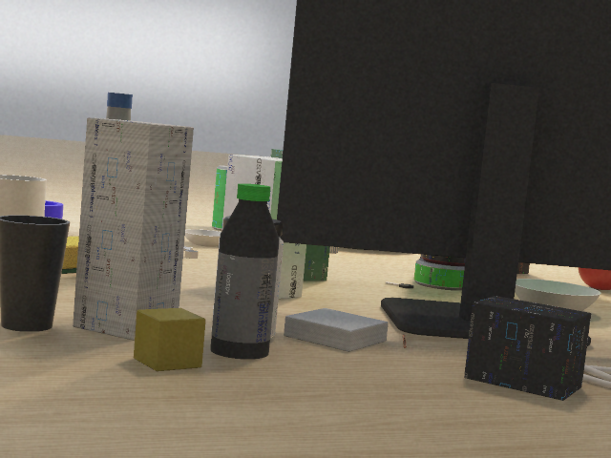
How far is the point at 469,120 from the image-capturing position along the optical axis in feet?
3.53

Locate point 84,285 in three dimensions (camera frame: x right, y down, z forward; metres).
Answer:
(-0.211, 0.054, 0.895)

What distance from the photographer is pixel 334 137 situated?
3.502ft

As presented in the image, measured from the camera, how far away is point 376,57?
3.478ft

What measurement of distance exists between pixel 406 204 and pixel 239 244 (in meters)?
0.31

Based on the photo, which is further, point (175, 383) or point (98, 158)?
point (98, 158)

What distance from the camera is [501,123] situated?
41.40 inches

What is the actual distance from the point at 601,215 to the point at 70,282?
63.5 centimetres

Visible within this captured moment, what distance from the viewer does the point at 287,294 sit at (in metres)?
1.16

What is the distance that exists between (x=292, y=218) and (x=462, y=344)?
24.0cm

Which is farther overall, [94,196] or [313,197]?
[313,197]

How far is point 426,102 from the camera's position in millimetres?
1070

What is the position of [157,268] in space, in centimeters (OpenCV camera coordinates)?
(-14.1, 3.8, 89.2)

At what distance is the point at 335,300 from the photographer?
1.18m

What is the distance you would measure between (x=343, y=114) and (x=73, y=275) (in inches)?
15.76

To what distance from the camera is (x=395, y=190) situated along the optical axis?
1079 millimetres

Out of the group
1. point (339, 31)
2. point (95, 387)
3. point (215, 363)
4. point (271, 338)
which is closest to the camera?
point (95, 387)
